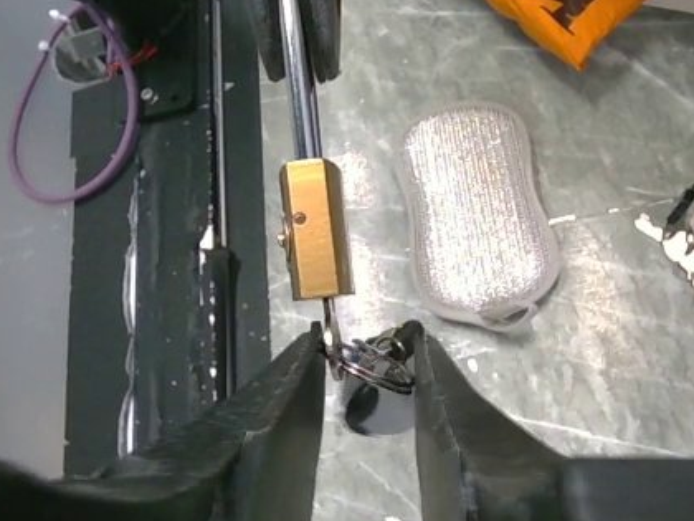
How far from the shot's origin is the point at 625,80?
0.43m

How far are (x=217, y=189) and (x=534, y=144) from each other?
0.778 feet

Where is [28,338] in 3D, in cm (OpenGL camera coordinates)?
(-23.9, -5.9, -50.4)

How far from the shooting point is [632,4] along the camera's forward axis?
410 millimetres

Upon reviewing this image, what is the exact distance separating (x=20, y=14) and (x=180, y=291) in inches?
13.63

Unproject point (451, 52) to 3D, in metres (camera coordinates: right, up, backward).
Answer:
(0.078, 0.154, -0.480)

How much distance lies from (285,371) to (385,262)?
32.7 cm

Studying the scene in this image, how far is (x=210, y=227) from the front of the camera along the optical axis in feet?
1.61

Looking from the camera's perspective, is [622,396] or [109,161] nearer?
[622,396]

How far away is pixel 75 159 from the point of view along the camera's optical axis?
21.54 inches

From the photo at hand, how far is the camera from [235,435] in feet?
0.29

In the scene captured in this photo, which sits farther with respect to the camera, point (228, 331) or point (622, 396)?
point (228, 331)

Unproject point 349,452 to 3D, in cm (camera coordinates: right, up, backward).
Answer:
(0.2, -12.0, -40.7)

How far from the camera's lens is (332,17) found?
0.13 meters

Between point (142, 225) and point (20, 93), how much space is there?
199mm

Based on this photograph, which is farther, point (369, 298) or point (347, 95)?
point (347, 95)

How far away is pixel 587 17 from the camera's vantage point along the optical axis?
0.41 meters

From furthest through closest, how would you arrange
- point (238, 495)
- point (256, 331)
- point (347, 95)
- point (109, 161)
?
point (109, 161) → point (347, 95) → point (256, 331) → point (238, 495)

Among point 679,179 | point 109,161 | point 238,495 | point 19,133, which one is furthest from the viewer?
point 19,133

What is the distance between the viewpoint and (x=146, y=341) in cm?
47.2

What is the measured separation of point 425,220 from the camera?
0.43 m

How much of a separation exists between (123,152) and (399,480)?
32.9 centimetres

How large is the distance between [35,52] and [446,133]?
1.304ft
